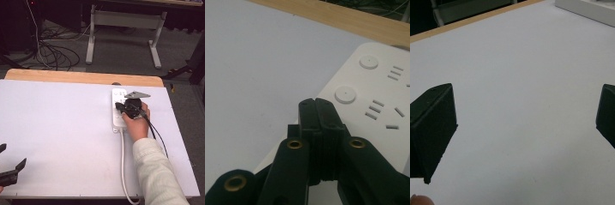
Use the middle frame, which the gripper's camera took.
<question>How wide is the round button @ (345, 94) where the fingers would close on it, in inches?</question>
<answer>0.6 in</answer>
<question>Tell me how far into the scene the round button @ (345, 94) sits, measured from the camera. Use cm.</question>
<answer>13.2 cm</answer>
